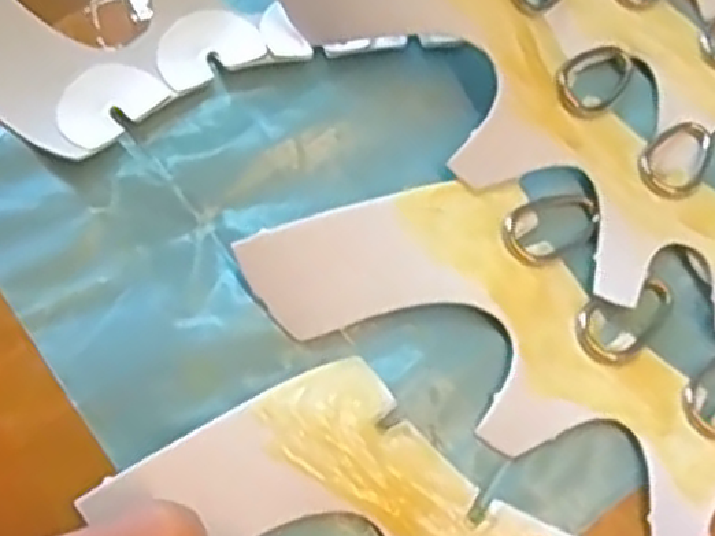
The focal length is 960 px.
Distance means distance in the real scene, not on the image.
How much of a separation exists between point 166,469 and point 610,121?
0.179 meters

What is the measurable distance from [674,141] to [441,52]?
81 millimetres

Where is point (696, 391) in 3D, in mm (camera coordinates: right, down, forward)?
(102, 37, 307)

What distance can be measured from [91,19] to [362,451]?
173 millimetres

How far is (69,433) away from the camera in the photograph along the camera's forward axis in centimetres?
28.9

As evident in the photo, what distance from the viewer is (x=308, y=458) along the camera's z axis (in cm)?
28.4

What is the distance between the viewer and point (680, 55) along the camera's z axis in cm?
33.5

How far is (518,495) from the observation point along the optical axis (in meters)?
0.296

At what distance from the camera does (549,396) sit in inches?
11.87

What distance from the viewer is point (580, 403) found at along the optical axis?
301mm

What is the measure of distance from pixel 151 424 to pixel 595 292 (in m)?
0.143

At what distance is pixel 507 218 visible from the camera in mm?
313

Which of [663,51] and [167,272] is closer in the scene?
[167,272]

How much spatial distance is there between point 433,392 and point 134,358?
93mm

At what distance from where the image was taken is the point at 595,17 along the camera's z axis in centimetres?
33.2

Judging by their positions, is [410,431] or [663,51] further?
[663,51]

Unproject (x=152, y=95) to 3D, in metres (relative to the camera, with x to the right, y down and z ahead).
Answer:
(-0.068, -0.058, 0.314)

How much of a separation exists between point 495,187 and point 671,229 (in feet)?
0.182

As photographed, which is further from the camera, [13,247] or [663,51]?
[663,51]

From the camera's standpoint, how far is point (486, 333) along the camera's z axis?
1.000 feet

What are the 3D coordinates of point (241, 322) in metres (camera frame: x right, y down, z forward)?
(-0.037, 0.017, 0.301)
